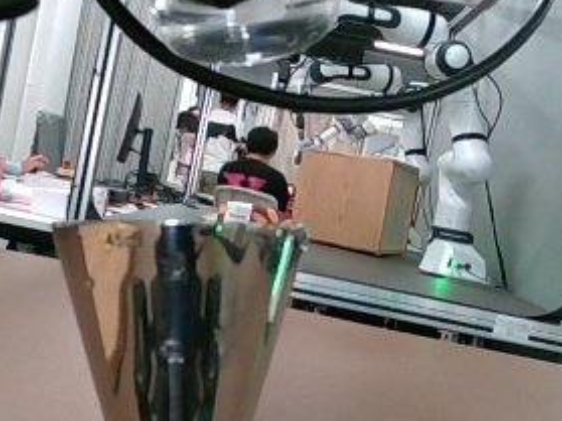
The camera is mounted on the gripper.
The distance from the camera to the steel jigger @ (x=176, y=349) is 11.5 cm.
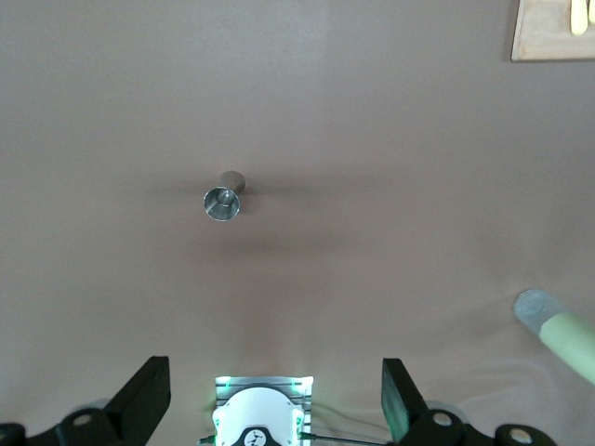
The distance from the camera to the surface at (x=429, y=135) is 57.8 cm.
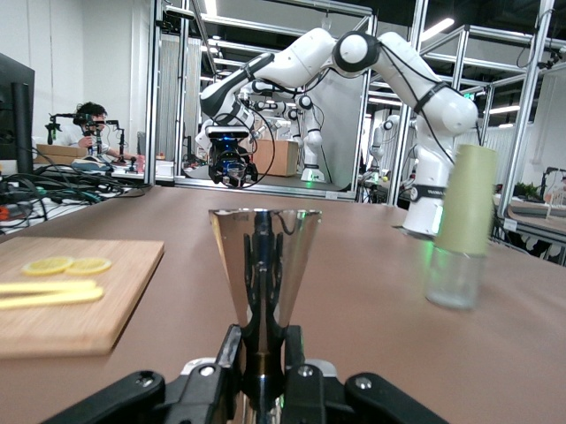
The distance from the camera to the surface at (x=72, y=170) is 128.0 cm.
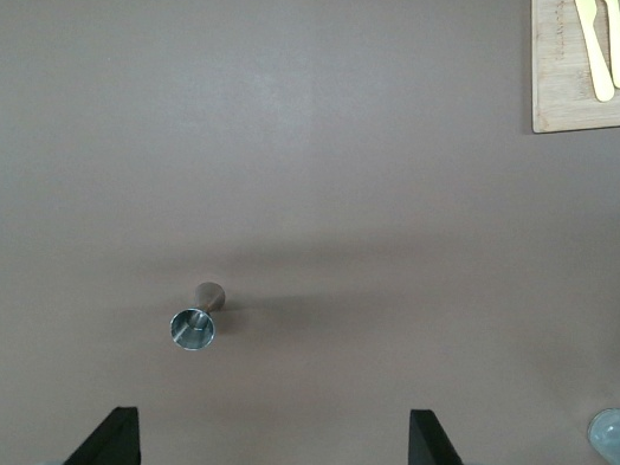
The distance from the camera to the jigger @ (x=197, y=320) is 50.9 cm.
